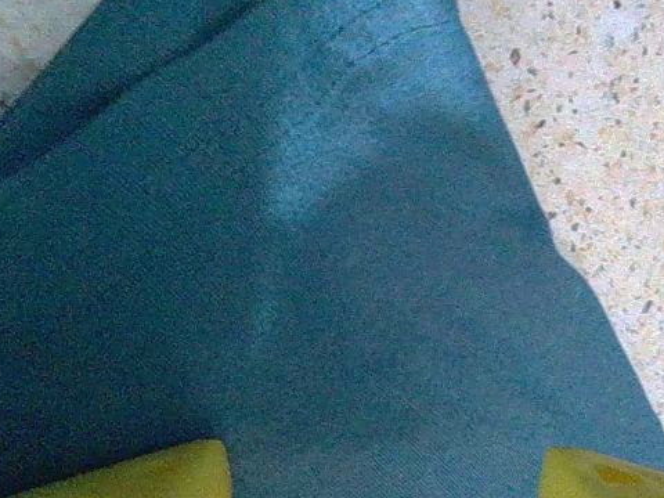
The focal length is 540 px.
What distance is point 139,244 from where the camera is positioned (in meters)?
0.087

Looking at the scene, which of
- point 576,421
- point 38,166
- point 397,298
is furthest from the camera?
point 576,421

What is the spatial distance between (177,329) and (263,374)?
0.018 m

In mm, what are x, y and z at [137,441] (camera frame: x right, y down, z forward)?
(-32, 32, 90)

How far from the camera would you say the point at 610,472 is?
0.074 metres

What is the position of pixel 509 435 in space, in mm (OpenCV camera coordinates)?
(48, 50, 139)

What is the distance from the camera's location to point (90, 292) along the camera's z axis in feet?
0.276

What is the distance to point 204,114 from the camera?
0.089 metres

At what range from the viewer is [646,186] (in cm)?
15.6

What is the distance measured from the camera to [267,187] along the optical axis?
0.313ft

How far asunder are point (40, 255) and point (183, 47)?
37 mm

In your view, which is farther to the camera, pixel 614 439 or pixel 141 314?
pixel 614 439

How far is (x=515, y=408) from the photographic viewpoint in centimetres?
14.0

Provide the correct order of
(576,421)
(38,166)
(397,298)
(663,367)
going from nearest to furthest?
(38,166)
(397,298)
(576,421)
(663,367)

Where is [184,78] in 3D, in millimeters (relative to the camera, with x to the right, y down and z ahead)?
(-23, -26, 86)

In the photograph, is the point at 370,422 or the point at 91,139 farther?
the point at 370,422

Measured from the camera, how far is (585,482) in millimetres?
71

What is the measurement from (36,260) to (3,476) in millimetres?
32

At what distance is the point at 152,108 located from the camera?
0.278 feet

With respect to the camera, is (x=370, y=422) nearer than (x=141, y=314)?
No

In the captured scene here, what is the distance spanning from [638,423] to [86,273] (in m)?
0.181

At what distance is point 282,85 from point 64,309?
50mm
